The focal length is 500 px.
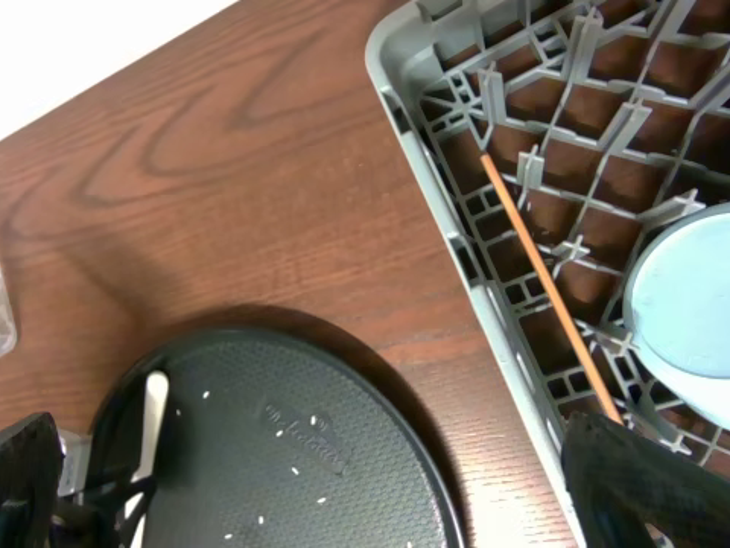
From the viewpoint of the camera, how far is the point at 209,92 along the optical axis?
43.8cm

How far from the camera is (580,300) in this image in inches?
13.61

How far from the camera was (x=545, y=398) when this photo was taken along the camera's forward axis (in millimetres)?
296

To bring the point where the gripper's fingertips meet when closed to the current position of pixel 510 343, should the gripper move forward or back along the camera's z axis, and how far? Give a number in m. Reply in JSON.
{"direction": "forward", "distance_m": 0.177}

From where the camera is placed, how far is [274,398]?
40.7 cm

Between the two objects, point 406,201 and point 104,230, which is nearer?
point 406,201

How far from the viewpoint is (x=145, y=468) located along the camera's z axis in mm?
434

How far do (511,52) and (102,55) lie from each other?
0.367 meters

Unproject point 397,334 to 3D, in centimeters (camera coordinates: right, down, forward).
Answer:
(2.4, 4.6, 38.4)

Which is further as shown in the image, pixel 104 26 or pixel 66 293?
pixel 66 293

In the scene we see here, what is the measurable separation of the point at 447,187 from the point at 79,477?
1.415ft

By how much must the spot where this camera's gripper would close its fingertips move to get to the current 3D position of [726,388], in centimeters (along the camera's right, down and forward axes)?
(17.0, 1.7, 14.3)

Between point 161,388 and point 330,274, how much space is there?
7.49 inches

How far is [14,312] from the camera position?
50.2 cm

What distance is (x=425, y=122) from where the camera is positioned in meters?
0.364

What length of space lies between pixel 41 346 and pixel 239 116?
1.062 feet

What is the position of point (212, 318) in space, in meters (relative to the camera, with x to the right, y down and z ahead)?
(-0.138, 0.040, 0.432)

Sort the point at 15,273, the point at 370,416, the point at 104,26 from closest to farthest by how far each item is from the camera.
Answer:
the point at 370,416, the point at 104,26, the point at 15,273

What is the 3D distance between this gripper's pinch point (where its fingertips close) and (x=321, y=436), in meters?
0.316

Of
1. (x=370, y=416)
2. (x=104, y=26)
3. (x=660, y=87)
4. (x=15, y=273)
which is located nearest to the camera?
(x=660, y=87)

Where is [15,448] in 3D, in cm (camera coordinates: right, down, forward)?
(-5.6, 2.8, 7.3)

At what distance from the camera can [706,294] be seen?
0.825 ft

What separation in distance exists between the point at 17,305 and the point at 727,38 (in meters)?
0.644

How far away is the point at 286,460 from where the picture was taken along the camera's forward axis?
0.403 meters

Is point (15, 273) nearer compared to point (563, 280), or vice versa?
point (563, 280)

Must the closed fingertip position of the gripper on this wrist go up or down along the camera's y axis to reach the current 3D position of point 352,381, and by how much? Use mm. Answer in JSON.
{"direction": "down", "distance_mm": 50}
